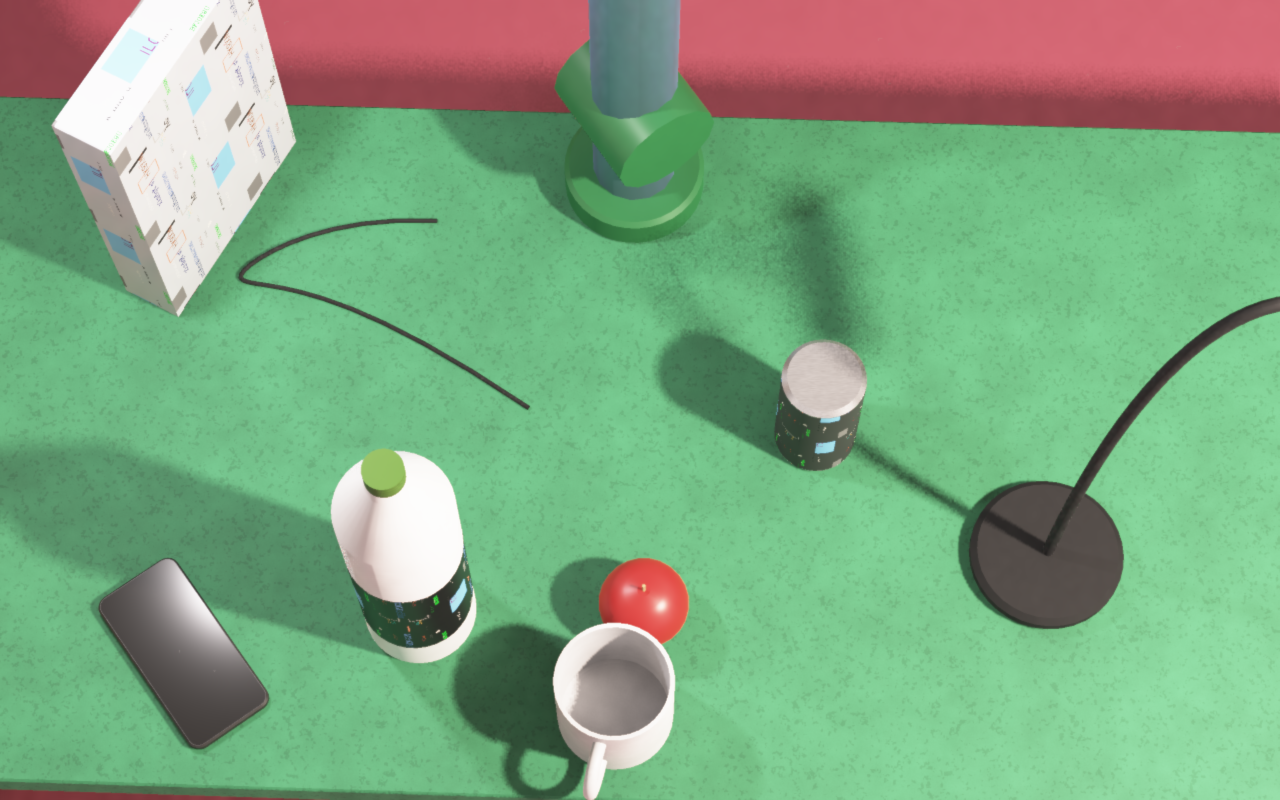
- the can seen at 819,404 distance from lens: 1.89 m
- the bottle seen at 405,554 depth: 1.71 m
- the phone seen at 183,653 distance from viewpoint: 1.93 m
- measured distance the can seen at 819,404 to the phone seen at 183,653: 0.53 m
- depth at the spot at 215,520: 1.98 m
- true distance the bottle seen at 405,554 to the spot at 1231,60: 1.59 m
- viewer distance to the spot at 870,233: 2.08 m
